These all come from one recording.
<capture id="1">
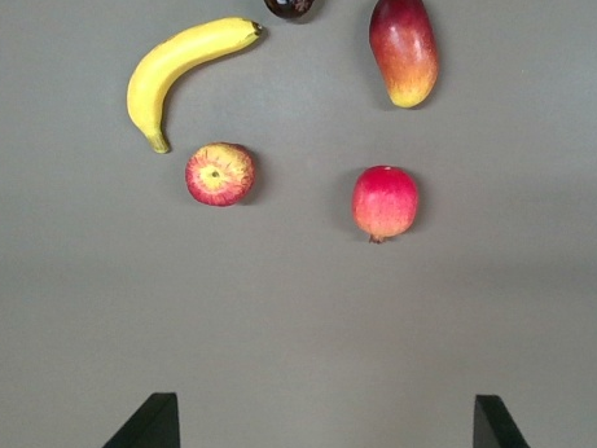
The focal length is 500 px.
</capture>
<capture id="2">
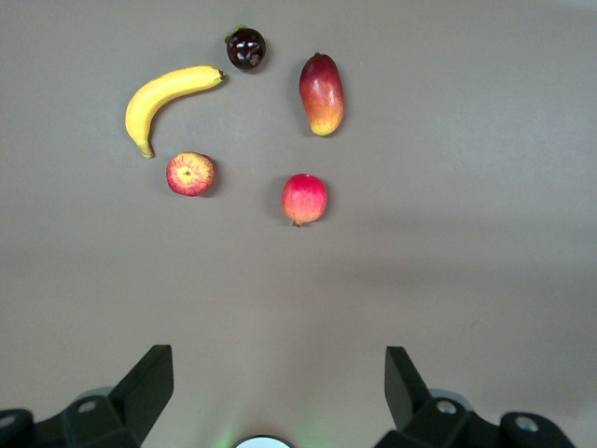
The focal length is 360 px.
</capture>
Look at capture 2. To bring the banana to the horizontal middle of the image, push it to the right.
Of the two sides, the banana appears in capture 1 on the left.
